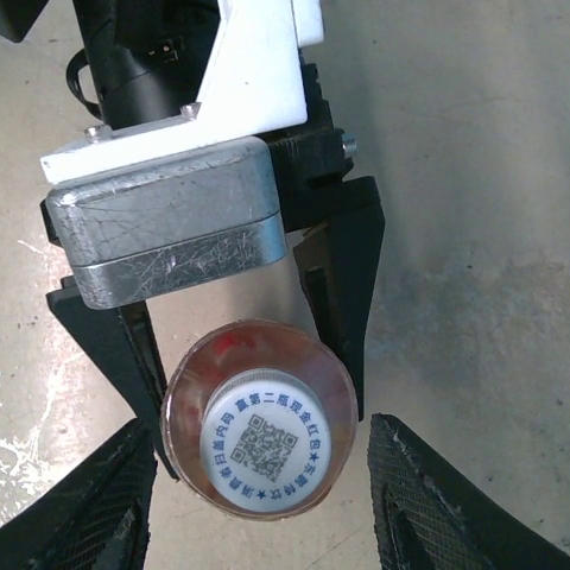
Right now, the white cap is two centimetres from the gripper tips.
